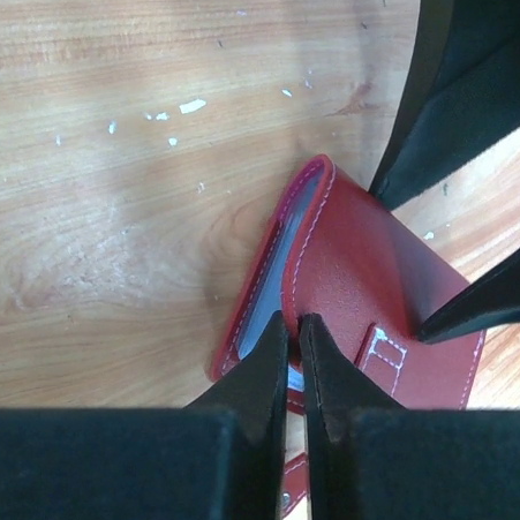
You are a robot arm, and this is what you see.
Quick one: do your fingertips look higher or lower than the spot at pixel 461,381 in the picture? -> higher
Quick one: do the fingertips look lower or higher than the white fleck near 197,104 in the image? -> lower
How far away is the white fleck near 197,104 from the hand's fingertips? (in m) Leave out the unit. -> 0.075
